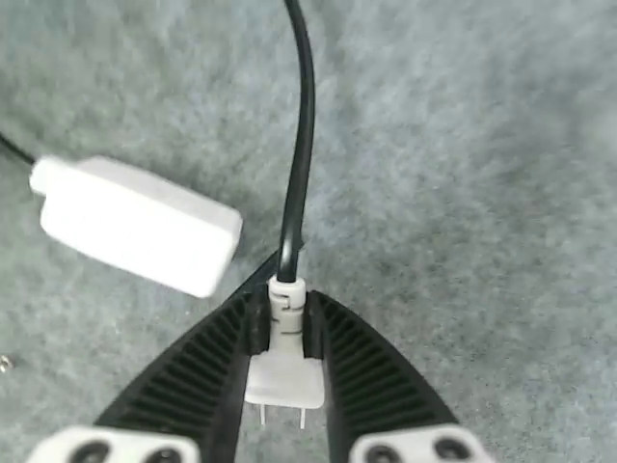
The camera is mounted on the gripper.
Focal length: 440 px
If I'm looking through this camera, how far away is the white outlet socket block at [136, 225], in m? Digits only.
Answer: 0.131
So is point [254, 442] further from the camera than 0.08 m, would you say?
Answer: yes
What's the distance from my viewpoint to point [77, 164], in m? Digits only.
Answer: 0.132
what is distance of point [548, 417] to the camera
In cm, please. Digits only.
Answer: 20.2
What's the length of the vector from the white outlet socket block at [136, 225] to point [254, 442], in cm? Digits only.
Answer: 10.2
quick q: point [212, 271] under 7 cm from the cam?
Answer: no
